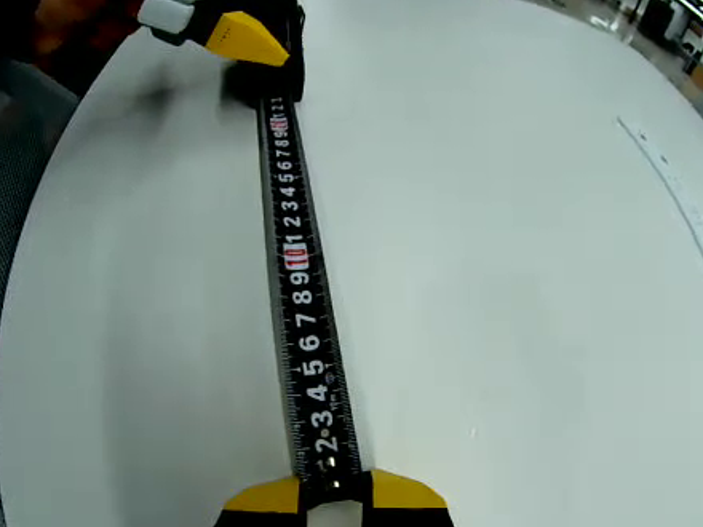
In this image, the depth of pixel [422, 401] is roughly 13.4 cm.
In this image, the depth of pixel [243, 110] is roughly 22.1 cm.
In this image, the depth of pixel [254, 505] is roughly 7.2 cm.
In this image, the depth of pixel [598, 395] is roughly 13.6 cm.
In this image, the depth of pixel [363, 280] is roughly 16.0 cm.
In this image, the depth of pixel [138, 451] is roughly 11.5 cm.
